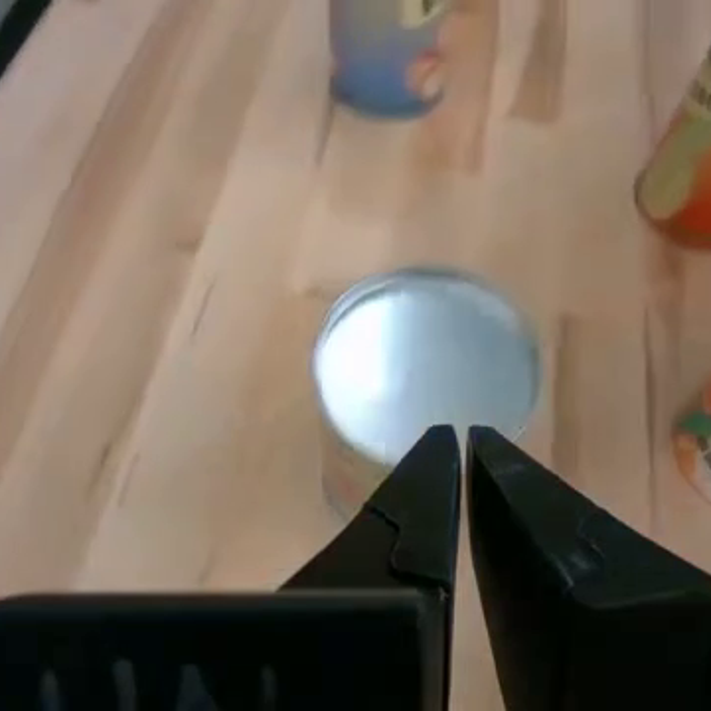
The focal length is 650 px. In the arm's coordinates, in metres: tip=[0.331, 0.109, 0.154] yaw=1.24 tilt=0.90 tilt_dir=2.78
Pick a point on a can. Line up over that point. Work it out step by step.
Can: pixel (425, 366)
Spot straight below the gripper: (429, 619)
Error right in the image ≈ -0.006 m
Error up in the image ≈ 0.053 m
Image right, in the arm's axes = (cos(yaw), sin(yaw)) = (cos(1.24), sin(1.24)) = (0.325, 0.946)
Image up, in the arm's axes = (-sin(yaw), cos(yaw)) = (-0.946, 0.325)
Move = error right × image right + error up × image up = -0.006 × (0.325, 0.946) + 0.053 × (-0.946, 0.325) = (-0.052, 0.012) m
Target = tip + move = (0.331, 0.109) + (-0.052, 0.012) = (0.279, 0.121) m
Distance to move = √((-0.052)² + 0.012²) = 0.053 m
Lined up already (within 0.02 m)? 0.053 ≥ 0.02, so no
